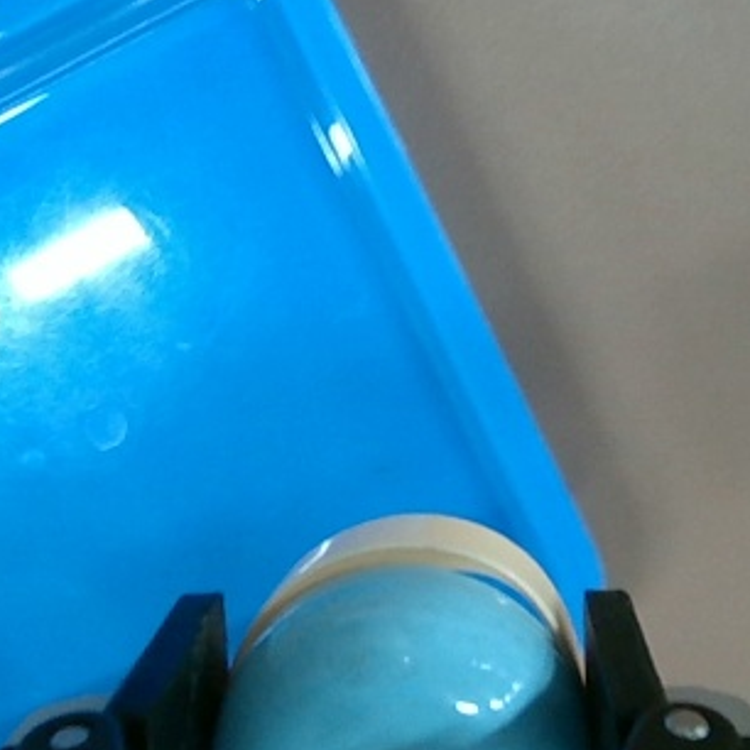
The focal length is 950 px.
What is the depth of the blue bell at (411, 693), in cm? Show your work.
Actual size ≈ 5.1 cm
Edge pixels: (229, 693), (582, 693)
Size in the image = 582 - 229 = 353 px
Distance from the camera = focal length × actual size / size in the image = 950 × 5.1 / 353 = 13.7 cm
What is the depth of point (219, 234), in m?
0.31
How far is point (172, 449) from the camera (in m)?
0.32
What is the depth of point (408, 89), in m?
0.30
